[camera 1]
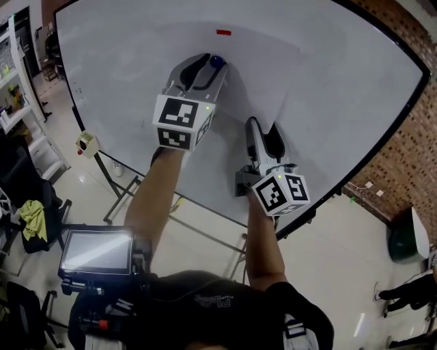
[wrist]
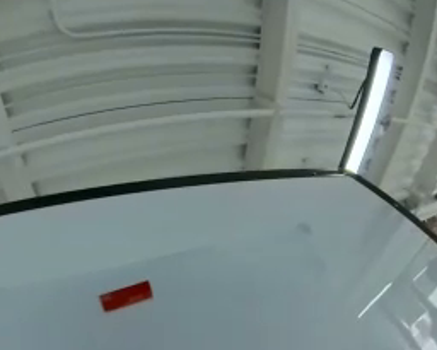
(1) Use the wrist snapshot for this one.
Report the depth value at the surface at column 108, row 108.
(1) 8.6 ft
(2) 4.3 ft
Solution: 2
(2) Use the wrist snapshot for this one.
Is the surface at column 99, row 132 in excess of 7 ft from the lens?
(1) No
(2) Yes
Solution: 1
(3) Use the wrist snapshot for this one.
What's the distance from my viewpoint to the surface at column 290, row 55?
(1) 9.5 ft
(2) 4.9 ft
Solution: 2
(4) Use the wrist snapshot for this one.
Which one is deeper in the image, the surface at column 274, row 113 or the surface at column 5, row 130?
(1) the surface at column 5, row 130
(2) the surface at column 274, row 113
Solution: 2
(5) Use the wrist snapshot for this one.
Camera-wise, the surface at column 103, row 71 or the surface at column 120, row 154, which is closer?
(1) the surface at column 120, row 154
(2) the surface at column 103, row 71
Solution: 2
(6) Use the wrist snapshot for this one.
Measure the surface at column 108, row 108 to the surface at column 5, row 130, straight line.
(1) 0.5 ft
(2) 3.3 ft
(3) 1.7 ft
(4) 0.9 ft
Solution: 3
